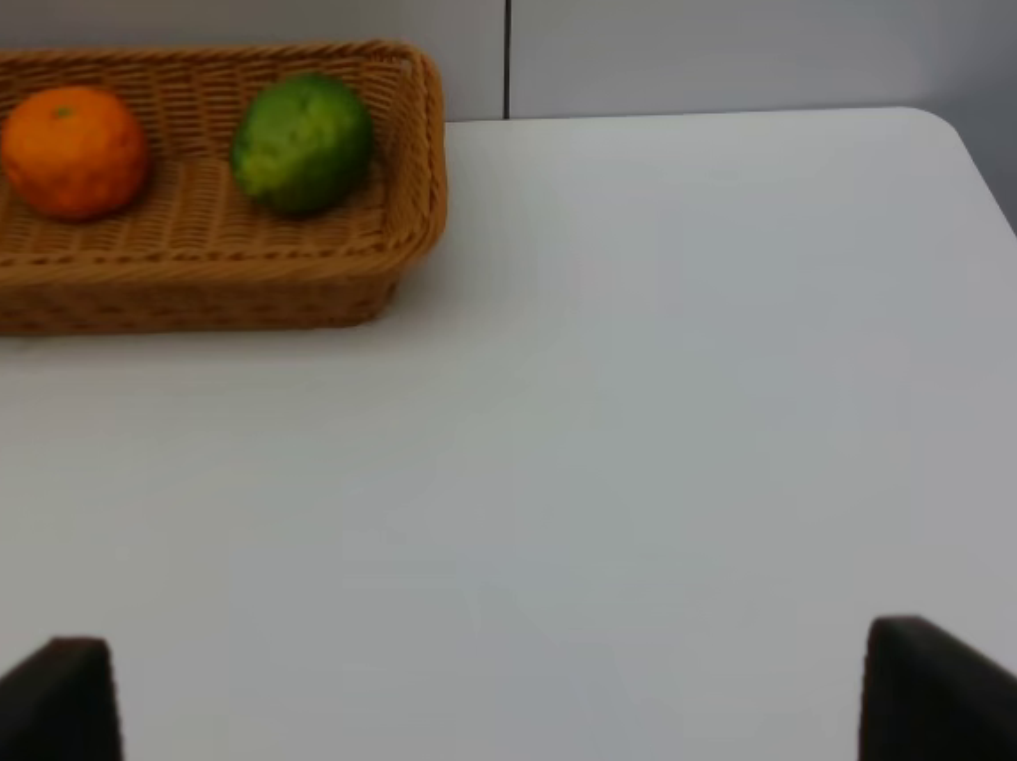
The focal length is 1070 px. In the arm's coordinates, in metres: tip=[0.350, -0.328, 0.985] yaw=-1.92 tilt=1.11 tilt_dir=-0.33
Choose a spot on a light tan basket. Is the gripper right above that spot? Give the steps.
Light tan basket: pixel (157, 270)
Going straight down, the gripper lands: below the image
Offset right in the image: about -0.143 m
Offset up in the image: about 0.308 m
Image right, in the arm's axes = (cos(yaw), sin(yaw)) = (cos(-1.92), sin(-1.92)) = (-0.342, -0.940)
Image up, in the arm's axes = (-sin(yaw), cos(yaw)) = (0.940, -0.342)
Move = offset right * image right + offset up * image up = -0.143 * (-0.342, -0.940) + 0.308 * (0.940, -0.342) = (0.338, 0.029) m
Goal = tip + move = (0.350, -0.328) + (0.338, 0.029) = (0.688, -0.299) m
Length of the move = sqrt(0.338^2 + 0.029^2) = 0.339 m
Lined up (within 0.02 m)? 0.339 >= 0.02, so no
